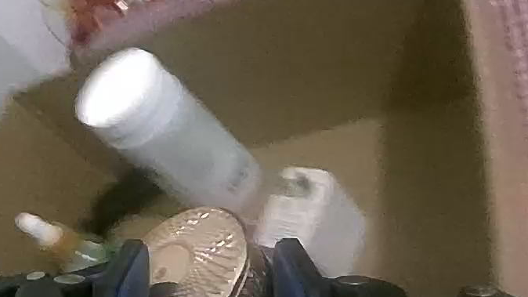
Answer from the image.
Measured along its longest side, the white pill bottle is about 11 cm.
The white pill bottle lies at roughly 26 cm from the camera.
